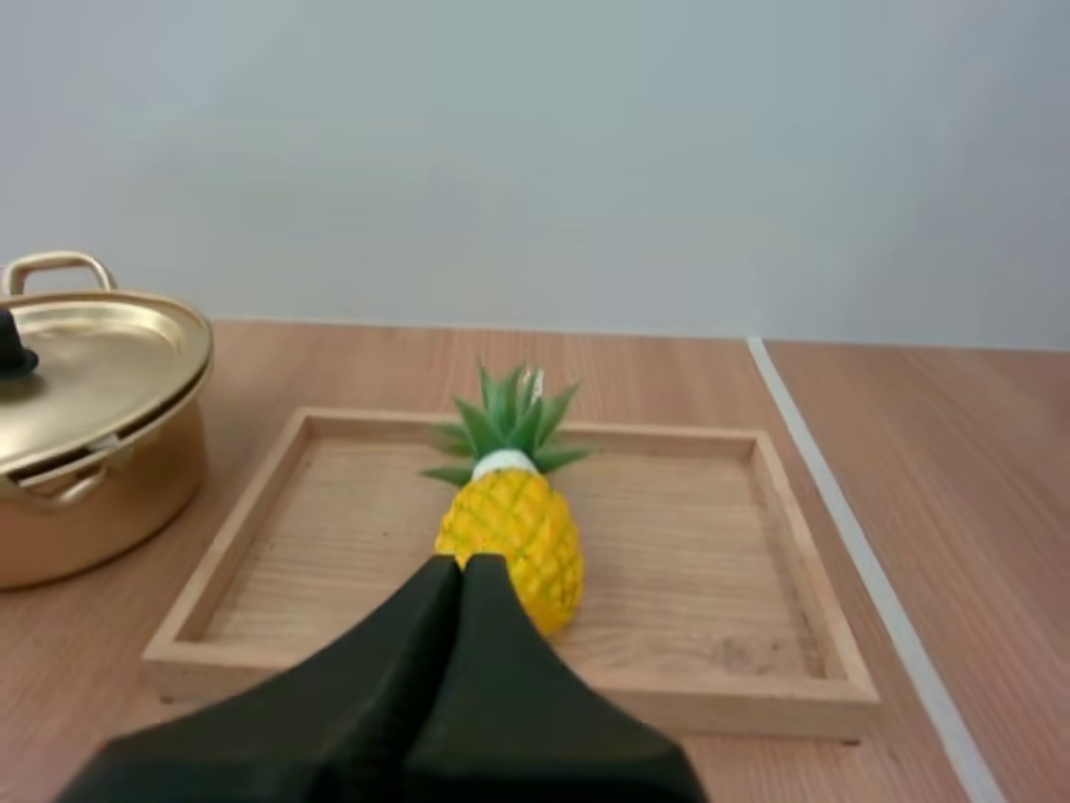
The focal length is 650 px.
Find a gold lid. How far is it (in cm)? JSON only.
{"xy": [117, 352], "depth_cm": 31.2}
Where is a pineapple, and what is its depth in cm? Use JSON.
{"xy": [507, 511], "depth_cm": 23.5}
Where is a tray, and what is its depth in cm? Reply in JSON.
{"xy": [711, 628], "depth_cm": 26.4}
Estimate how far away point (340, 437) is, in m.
0.358
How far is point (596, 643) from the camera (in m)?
0.257
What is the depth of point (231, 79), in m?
0.398
